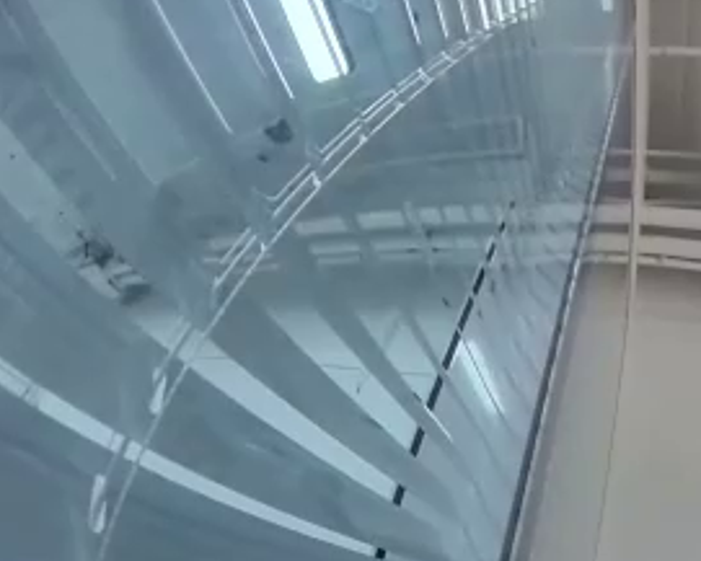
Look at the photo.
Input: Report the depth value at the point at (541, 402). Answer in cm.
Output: ~18.6 cm
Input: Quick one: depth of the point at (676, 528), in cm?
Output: ~82.2 cm
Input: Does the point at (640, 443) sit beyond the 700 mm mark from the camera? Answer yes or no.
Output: yes
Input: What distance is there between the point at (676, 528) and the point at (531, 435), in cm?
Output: ~139.5 cm
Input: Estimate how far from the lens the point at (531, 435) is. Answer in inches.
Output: ~6.8 in
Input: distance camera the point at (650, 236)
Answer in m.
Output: ~1.413 m
